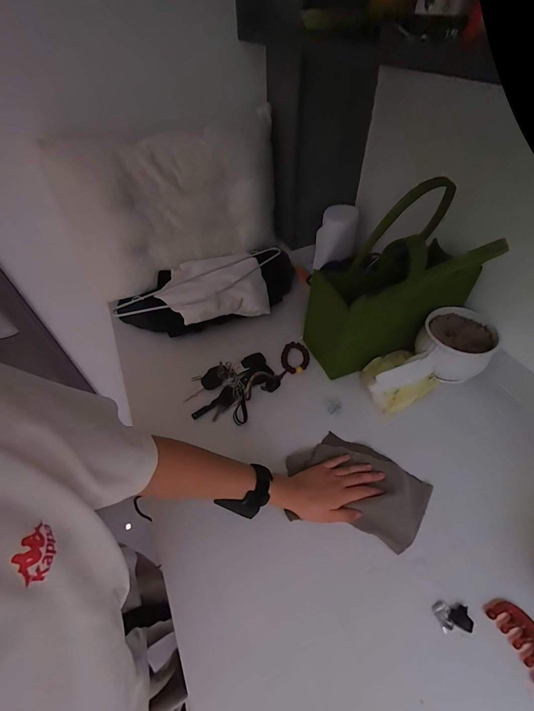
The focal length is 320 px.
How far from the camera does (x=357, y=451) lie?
1.828 ft

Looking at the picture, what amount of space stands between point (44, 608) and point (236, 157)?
801 millimetres

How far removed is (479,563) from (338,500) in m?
0.205

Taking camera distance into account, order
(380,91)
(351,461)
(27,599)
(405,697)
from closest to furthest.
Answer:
(27,599) → (405,697) → (351,461) → (380,91)

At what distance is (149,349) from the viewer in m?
0.733

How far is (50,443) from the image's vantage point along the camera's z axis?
9.06 inches

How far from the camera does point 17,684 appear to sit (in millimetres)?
191

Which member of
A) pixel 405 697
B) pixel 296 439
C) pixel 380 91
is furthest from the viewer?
pixel 380 91

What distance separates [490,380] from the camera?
2.045 ft

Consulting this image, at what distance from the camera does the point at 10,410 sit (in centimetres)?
20.1

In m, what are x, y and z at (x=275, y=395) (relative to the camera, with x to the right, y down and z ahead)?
(0.017, 0.083, 0.647)

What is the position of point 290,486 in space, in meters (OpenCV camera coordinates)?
(0.038, 0.206, 0.498)

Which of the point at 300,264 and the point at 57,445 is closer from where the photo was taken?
the point at 57,445

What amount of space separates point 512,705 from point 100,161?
974mm

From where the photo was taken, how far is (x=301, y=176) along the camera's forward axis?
0.821m

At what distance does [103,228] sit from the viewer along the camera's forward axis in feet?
2.280

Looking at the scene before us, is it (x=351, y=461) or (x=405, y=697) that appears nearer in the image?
(x=405, y=697)

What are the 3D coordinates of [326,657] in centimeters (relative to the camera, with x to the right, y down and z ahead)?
(8.0, 40.1, 41.8)

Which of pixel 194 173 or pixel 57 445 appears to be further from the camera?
pixel 194 173

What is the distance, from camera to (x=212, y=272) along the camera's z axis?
79.8cm

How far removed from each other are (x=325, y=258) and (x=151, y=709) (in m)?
0.903

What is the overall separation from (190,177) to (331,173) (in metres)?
0.388

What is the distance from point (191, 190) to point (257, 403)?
477 millimetres
